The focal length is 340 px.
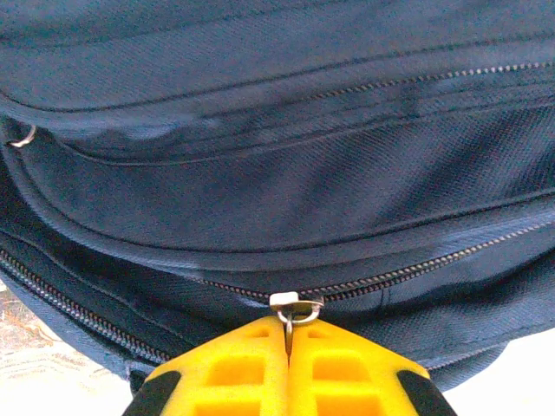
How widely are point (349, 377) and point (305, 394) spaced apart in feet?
0.058

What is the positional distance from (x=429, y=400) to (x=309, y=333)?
31mm

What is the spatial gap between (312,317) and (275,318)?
0.010 metres

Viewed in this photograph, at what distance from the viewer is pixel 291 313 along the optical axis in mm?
84

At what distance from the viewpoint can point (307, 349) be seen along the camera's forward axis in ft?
0.232

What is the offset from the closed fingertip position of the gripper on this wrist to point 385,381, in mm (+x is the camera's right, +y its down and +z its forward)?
(17, -5, -34)

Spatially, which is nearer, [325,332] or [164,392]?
[164,392]

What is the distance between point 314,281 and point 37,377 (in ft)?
0.512

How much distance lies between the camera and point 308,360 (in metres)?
0.068

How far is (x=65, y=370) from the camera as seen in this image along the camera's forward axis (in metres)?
0.162

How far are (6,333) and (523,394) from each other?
0.299m

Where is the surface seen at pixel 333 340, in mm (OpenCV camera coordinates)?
(11, 29, 75)

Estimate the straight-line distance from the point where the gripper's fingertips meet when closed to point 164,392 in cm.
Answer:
4.2

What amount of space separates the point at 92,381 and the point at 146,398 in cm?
13.9

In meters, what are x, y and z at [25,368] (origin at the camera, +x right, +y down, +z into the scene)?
(-0.121, 0.075, 0.158)

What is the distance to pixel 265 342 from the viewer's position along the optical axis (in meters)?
0.074

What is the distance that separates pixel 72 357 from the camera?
0.163 metres

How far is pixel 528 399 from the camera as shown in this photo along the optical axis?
21.9 cm

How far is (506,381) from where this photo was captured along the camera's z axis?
217 mm

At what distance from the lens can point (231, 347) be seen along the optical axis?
73 millimetres

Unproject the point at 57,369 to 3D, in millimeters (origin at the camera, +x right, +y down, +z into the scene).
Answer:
(-107, 77, 161)
